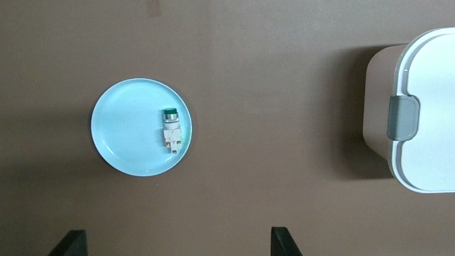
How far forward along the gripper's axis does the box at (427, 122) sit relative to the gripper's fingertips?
27.5 centimetres

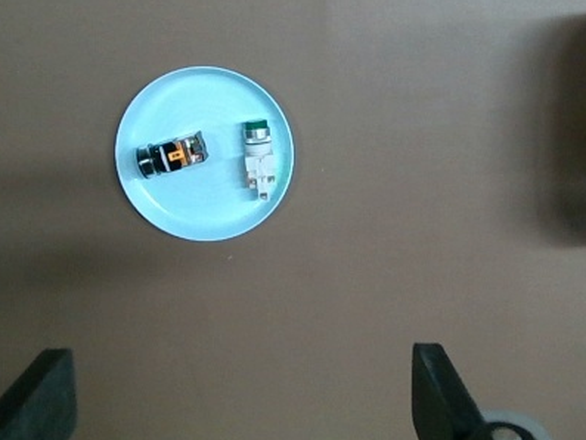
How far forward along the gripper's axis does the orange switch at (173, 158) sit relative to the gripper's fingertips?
41.8 centimetres

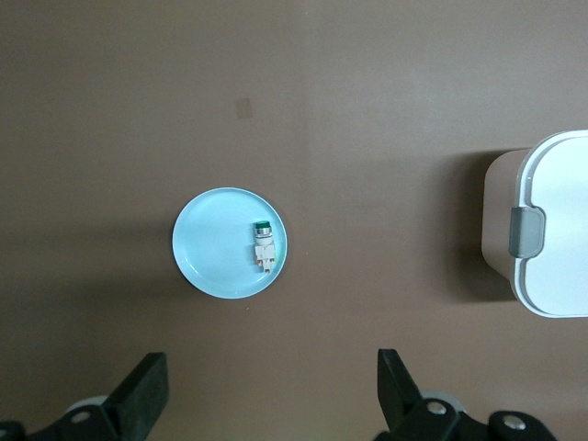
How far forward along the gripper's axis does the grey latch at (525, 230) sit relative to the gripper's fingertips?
27.5 centimetres

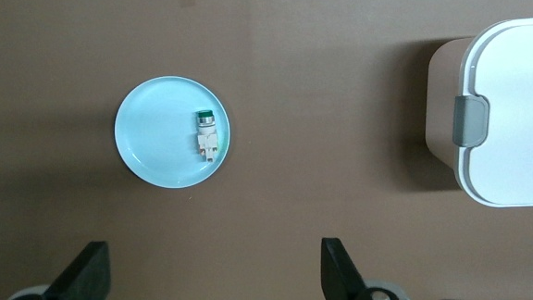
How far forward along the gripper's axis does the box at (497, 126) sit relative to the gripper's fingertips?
27.8 centimetres

